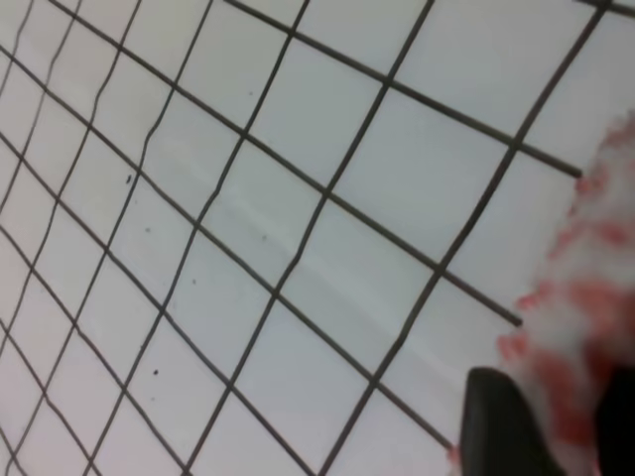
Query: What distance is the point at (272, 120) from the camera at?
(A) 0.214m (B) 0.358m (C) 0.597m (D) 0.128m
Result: A
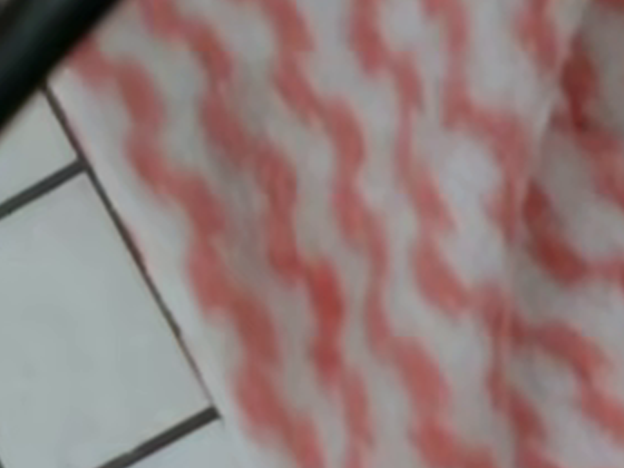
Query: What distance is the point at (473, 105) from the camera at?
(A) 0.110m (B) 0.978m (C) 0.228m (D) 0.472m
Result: C
